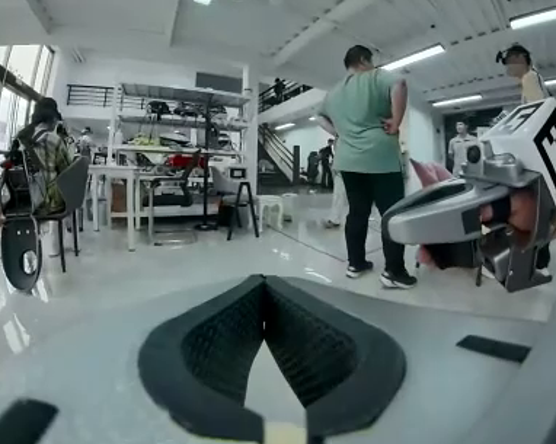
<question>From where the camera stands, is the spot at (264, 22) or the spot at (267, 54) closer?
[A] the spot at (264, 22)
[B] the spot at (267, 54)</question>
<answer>A</answer>
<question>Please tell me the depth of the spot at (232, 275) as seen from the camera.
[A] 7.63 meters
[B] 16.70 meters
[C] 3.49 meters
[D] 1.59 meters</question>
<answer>D</answer>
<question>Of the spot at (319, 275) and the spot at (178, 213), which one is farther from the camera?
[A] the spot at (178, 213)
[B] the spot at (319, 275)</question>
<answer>A</answer>
